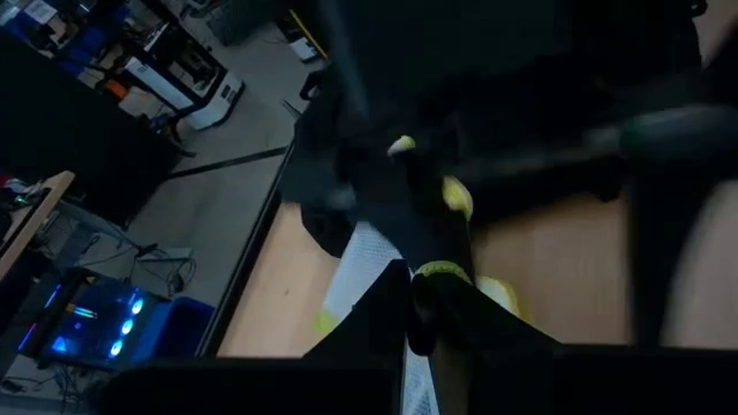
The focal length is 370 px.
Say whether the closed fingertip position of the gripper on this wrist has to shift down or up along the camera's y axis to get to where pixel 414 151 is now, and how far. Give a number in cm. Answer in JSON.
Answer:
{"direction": "up", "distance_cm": 4.1}

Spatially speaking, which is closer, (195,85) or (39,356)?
(39,356)

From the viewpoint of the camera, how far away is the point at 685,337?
0.253 meters

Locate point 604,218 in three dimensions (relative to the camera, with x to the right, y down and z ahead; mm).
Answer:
(202, 6, 321)

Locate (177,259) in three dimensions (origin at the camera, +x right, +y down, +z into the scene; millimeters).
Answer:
(-1344, 338, 2563)

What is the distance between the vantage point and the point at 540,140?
118mm

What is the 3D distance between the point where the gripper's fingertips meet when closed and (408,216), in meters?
0.026

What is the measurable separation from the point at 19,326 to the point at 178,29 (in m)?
2.504

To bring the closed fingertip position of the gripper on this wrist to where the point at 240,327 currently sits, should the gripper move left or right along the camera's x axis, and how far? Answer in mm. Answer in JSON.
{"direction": "left", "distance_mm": 188}

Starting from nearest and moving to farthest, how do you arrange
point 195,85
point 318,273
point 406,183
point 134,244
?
point 406,183 → point 318,273 → point 134,244 → point 195,85

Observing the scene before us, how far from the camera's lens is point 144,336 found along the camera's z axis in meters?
1.297

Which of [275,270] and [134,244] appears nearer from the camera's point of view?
[275,270]

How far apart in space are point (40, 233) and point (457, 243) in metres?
2.801

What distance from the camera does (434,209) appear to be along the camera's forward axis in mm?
130

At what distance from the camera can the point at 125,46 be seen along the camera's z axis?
300.8 centimetres

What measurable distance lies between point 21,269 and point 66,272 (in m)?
0.217

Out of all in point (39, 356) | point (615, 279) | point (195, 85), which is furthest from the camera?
point (195, 85)

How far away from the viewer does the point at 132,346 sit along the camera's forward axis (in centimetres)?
220.9

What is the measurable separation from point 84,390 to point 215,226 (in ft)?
4.026

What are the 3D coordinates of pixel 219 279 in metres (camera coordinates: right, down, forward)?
(-0.887, 0.400, 2.171)

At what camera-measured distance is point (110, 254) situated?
8.110 feet

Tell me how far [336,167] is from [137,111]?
415.7cm

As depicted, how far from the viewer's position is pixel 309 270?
1.601ft

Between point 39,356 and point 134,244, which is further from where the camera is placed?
point 134,244

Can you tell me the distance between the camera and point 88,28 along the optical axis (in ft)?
9.989

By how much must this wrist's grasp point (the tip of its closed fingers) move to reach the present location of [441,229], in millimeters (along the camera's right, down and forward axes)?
(14, -12, 20)

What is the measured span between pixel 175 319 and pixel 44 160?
96.05 inches
